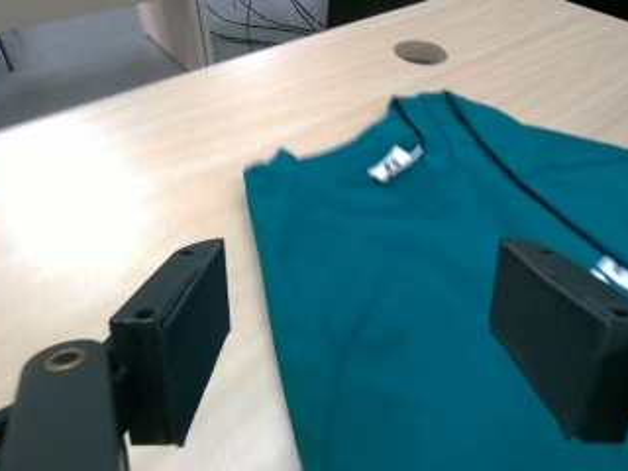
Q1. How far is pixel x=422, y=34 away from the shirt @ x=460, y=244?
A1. 0.281 metres

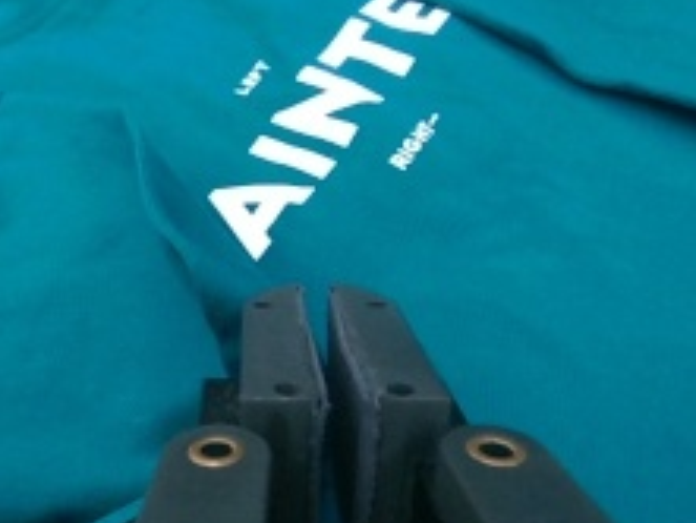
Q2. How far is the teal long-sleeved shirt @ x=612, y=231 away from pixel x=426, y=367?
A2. 0.092 metres

